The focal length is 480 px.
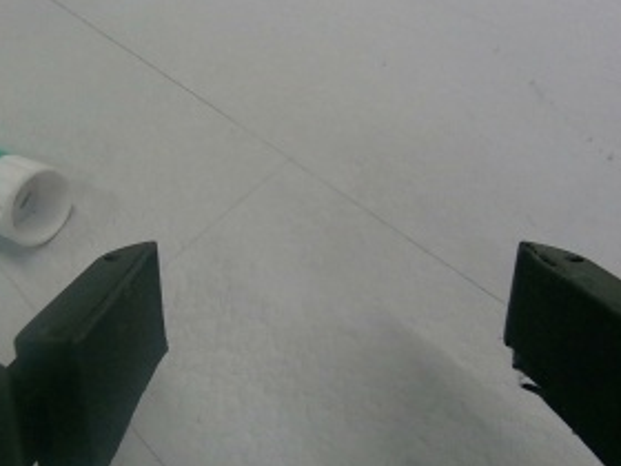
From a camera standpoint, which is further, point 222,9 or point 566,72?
point 222,9

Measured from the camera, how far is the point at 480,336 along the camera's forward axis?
139 millimetres

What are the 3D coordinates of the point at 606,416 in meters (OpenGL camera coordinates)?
(0.045, -0.028, -0.074)

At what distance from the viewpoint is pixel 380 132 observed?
0.590ft

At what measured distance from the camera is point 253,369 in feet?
0.44

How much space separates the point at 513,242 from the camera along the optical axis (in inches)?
6.12

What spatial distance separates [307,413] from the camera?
0.416 ft

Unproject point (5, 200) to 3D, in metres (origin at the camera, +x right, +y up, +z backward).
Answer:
(-0.087, 0.009, -0.134)

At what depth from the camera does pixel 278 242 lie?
155mm

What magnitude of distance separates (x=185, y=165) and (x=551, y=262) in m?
0.12

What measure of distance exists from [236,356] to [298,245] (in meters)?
0.04

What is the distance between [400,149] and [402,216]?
0.094 feet

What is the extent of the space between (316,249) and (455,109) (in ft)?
0.27

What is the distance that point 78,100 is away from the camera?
189 mm

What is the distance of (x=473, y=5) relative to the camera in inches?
8.66

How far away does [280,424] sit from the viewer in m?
0.12

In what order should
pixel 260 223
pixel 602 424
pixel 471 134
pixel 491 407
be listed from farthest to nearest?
pixel 471 134, pixel 260 223, pixel 491 407, pixel 602 424

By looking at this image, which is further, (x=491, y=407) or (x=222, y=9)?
(x=222, y=9)

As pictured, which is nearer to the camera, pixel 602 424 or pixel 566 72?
pixel 602 424

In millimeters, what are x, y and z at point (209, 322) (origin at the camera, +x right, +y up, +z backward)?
(-30, -26, -140)

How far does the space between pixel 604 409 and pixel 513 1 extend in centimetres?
20.3

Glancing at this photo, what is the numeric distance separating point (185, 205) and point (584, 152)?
0.14 m

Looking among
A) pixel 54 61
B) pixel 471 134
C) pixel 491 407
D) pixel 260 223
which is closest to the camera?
pixel 491 407
